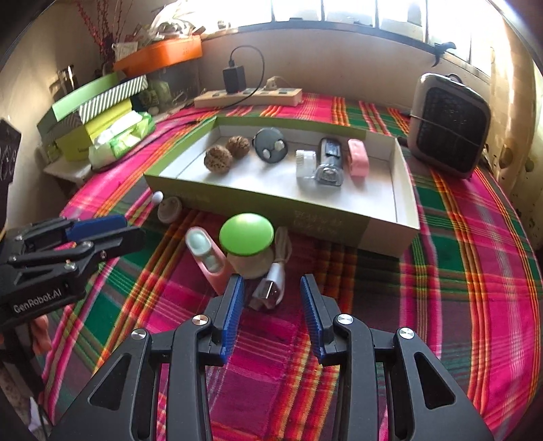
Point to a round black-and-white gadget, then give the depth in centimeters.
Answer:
[270, 145], 21.5 centimeters

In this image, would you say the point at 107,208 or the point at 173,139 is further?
the point at 173,139

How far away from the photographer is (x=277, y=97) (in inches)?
14.39

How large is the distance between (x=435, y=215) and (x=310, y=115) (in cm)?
27.1

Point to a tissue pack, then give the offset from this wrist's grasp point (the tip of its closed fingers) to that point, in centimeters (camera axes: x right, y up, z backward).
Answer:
[118,139], offset (-26.5, 19.1, -14.1)

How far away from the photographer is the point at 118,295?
0.130 meters

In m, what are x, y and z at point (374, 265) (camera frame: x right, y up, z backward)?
(0.076, -0.028, -0.137)

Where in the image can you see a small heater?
[448,123]

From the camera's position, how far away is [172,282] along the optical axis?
138mm

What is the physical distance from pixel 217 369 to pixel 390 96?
618 millimetres

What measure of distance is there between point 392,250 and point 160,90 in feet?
2.032

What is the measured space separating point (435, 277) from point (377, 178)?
0.119 meters

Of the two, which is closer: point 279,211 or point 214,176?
point 279,211

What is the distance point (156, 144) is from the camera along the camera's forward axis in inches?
11.91

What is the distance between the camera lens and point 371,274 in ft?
0.435

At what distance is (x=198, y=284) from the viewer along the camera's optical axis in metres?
0.136

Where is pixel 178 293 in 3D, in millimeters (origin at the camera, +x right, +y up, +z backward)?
(-64, -47, -132)

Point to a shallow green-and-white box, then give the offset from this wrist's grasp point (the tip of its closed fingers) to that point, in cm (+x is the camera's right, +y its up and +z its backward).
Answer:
[403, 206], offset (11.1, 5.4, -2.0)

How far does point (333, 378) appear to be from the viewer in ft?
0.299

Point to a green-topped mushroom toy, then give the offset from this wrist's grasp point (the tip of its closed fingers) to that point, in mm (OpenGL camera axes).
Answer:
(246, 237), offset (-15, 31, 7)

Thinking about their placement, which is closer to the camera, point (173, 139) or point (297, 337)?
point (297, 337)

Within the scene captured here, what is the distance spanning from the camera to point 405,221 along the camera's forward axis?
137mm

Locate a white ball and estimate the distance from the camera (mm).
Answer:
(157, 198), 155 mm
